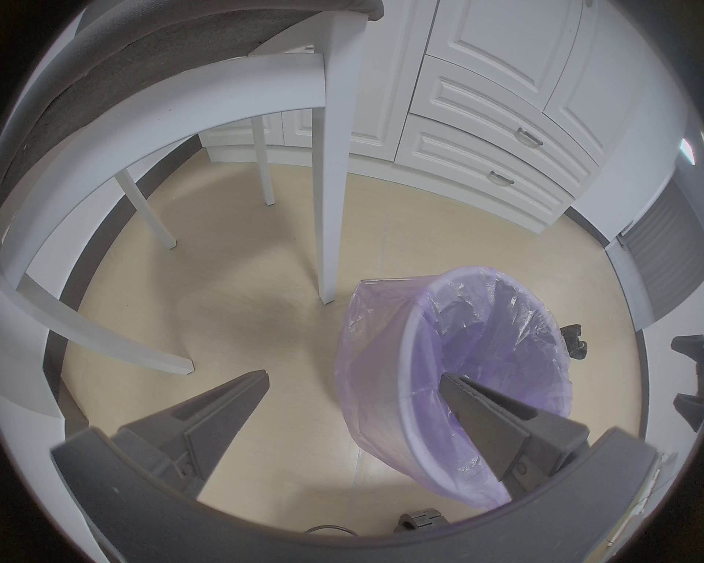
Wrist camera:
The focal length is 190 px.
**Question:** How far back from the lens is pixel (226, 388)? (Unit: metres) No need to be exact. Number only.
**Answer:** 0.07

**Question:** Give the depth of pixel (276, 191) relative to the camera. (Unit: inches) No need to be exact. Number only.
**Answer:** 22

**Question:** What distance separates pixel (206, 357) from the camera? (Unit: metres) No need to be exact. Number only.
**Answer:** 0.31

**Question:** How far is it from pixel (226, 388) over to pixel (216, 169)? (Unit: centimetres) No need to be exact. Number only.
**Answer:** 92

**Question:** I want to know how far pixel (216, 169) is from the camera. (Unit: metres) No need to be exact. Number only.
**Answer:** 0.62

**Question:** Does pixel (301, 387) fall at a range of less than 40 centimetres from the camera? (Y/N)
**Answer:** Y

